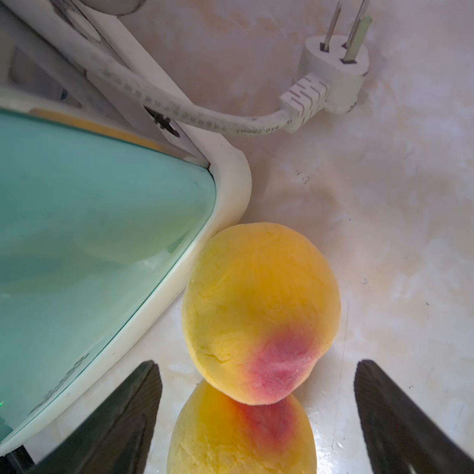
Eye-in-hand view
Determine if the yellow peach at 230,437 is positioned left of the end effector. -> Yes.
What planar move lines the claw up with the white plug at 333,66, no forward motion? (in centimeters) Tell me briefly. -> Shift it 3.7cm right and 9.5cm up.
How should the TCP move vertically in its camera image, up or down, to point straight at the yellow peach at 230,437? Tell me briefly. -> Down, in the image.
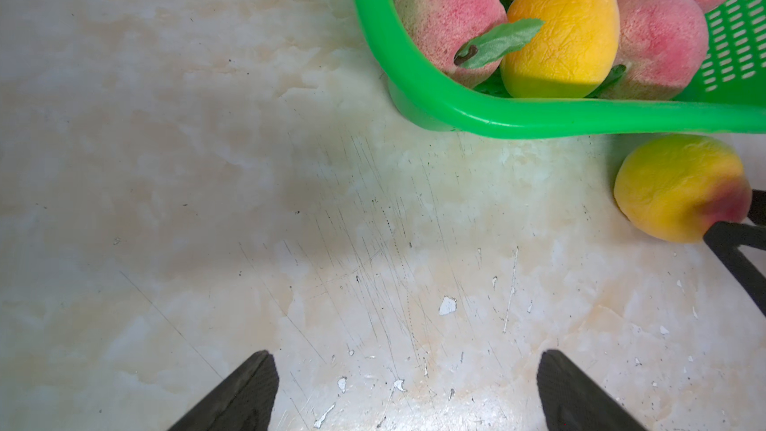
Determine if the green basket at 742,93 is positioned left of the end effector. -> No.
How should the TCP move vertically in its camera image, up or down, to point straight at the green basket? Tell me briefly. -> Up, in the image.
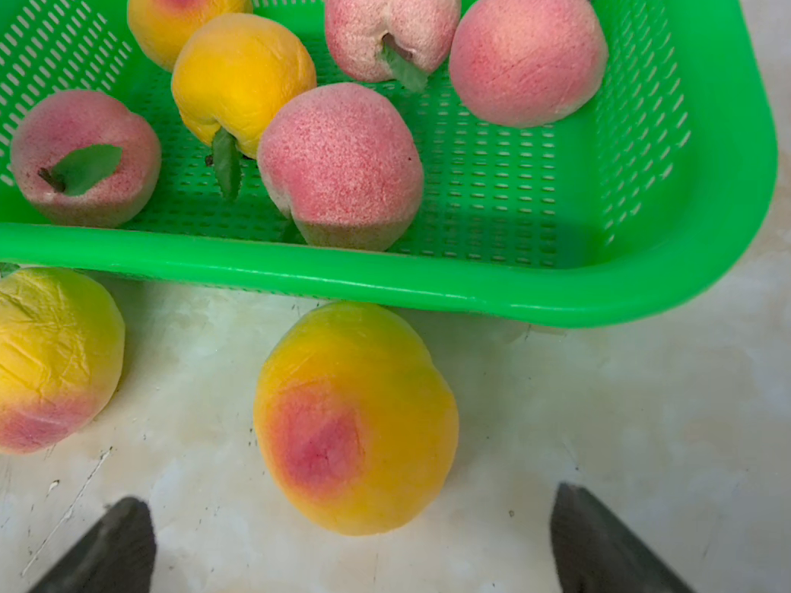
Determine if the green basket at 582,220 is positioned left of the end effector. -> No.
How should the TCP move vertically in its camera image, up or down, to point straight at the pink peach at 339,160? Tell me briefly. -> Up, in the image.
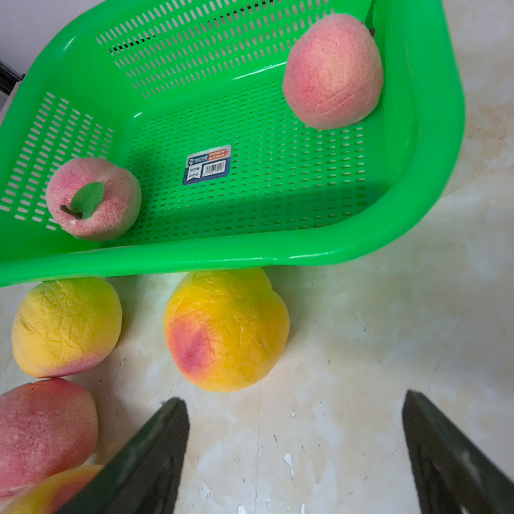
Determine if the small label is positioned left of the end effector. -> Yes.
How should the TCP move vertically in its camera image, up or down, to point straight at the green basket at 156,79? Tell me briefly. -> Up, in the image.
